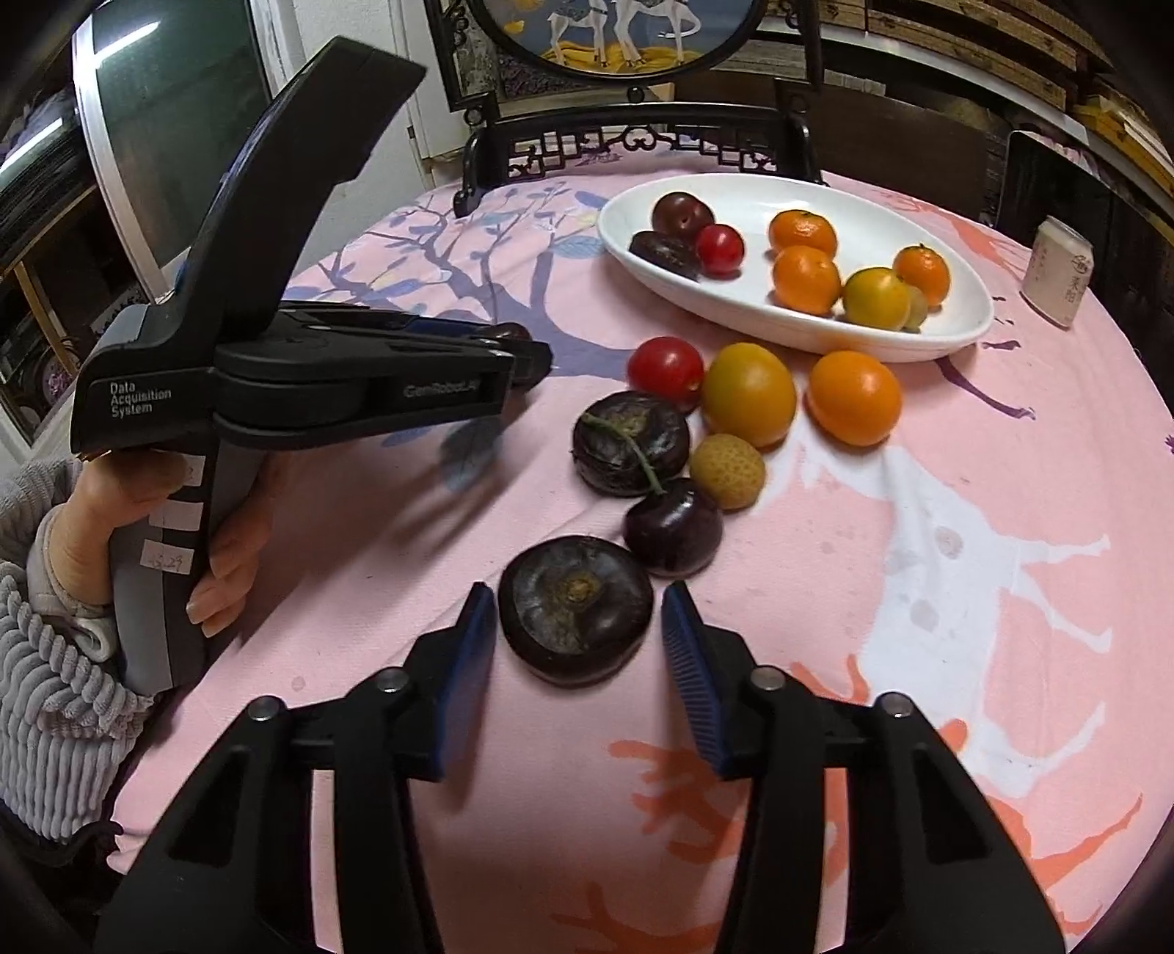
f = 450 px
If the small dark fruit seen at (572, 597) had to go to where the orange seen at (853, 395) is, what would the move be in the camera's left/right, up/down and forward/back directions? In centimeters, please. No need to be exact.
10 right / 6 up / 3 forward
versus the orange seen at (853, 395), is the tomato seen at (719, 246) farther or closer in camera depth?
farther
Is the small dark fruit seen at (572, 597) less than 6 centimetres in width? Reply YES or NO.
YES.
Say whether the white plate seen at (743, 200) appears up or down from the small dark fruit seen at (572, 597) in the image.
up
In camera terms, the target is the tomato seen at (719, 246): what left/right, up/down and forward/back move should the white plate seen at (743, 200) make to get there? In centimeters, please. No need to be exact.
6 left / 10 down / 8 back
